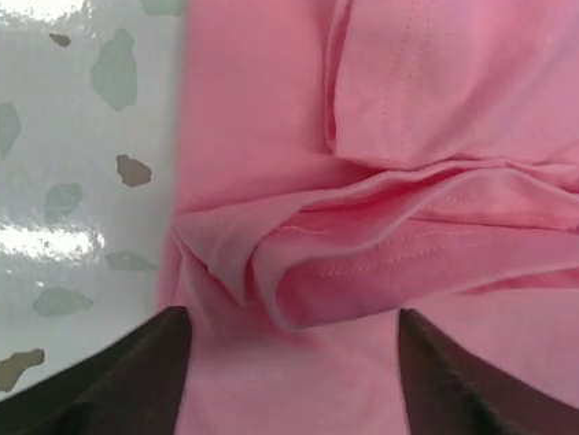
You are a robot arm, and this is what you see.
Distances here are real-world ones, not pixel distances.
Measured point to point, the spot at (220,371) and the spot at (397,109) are 4.0 inches apart.
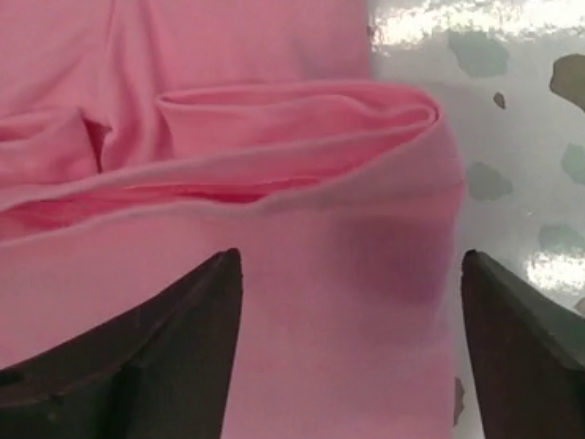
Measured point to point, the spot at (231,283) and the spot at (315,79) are 2.8 inches apart.
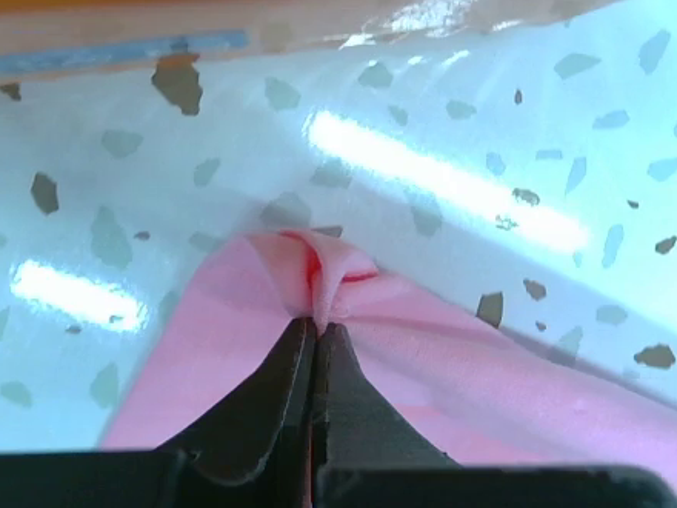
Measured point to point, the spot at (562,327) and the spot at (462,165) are 3.1 inches apart.
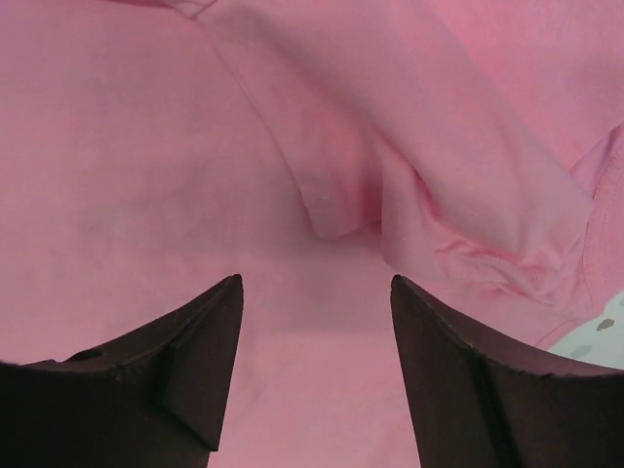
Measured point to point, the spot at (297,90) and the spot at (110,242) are 4.5 inches apart.
